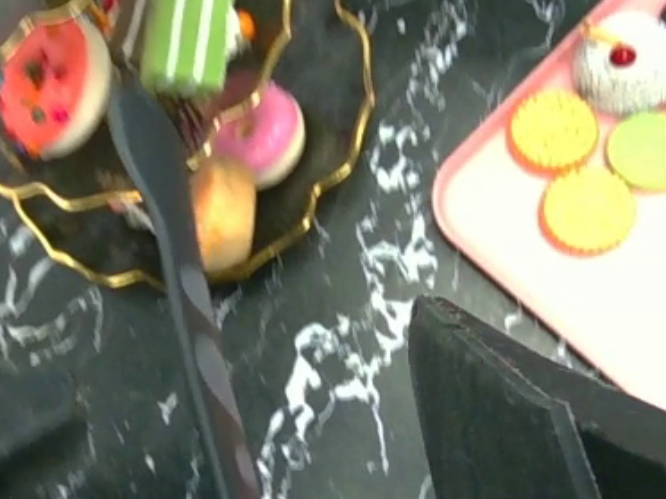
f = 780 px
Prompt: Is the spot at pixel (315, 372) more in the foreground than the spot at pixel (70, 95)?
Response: no

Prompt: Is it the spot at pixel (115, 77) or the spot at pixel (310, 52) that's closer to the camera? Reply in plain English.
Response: The spot at pixel (115, 77) is closer to the camera.

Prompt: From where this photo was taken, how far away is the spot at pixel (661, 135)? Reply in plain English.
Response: That's 45.1 cm.

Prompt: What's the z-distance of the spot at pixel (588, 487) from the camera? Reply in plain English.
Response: It's 8.6 cm away.

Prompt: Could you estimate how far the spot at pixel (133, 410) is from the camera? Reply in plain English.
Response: It's 47.5 cm away.

